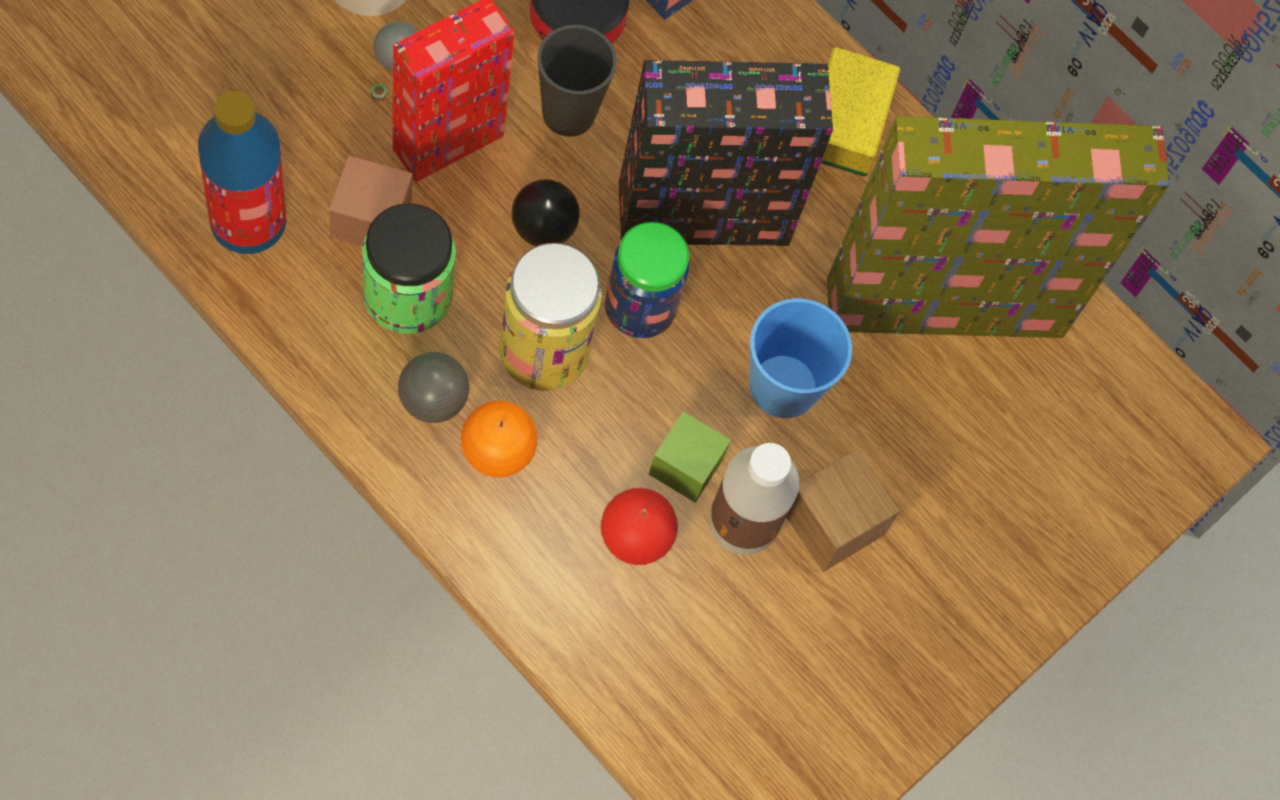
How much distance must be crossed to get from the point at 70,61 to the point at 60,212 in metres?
0.692

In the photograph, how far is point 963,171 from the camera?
1618 mm

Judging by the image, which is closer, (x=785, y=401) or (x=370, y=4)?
(x=785, y=401)

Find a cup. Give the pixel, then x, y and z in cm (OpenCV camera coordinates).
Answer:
(575, 70), at (-5.5, -27.9, 189.9)

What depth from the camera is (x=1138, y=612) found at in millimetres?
2509

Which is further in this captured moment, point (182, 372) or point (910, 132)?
point (182, 372)

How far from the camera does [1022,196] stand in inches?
64.77

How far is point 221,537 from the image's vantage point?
2.429m

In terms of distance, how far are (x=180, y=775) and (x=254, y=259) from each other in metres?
0.722

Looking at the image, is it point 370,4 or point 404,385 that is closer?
point 404,385

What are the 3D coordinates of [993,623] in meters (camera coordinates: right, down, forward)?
(0.282, 0.178, 1.787)

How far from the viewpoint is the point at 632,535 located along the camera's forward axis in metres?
1.728

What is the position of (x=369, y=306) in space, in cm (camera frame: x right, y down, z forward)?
(-21.8, -7.5, 181.1)

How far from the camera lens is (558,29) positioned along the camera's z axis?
6.058ft

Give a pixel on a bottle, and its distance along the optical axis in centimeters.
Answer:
(242, 176), 171.7 centimeters

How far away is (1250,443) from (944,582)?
0.297 meters

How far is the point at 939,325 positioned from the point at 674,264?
0.247m

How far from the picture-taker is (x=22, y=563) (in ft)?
7.856

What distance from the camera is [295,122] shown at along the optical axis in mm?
1889
